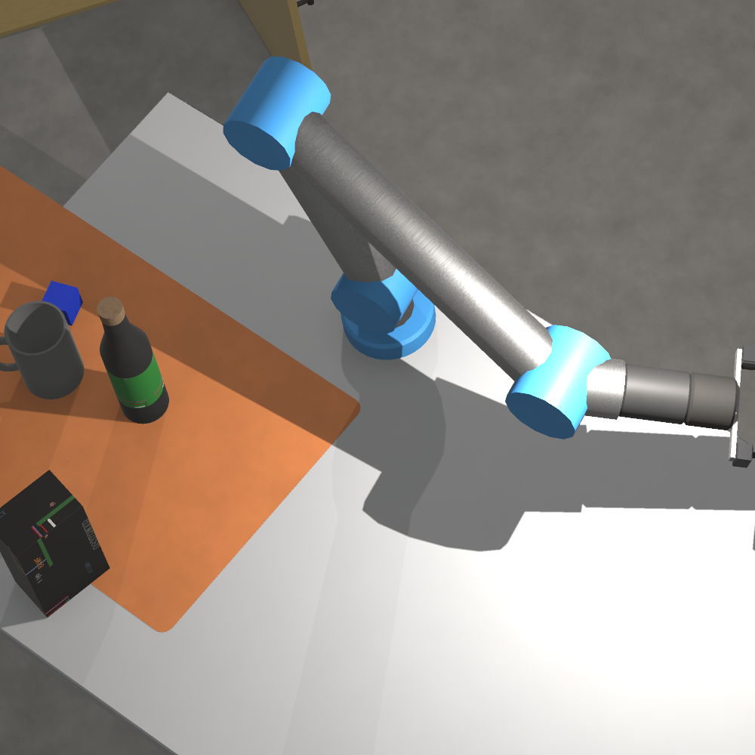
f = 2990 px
[request] Need depth of the spot at [346, 200] from the camera. Give it in cm.
[reply] 335 cm
[request] Report the depth value at the box at [49, 543]. Give it in cm.
[reply] 344 cm
[request] What's the depth to the bottle at [130, 365]? Give it in cm.
[reply] 354 cm
[request] How much more distant from the viewpoint is the spot at [486, 264] than the spot at [688, 548]? Give it in cm.
[reply] 118 cm
[request] Give me the direct distance from the cube at [64, 300] to the bottle at [130, 365]. Give it in cm.
[reply] 22 cm
[request] distance the spot at [486, 264] and the box at [49, 543]
Give it in cm.
[reply] 141 cm
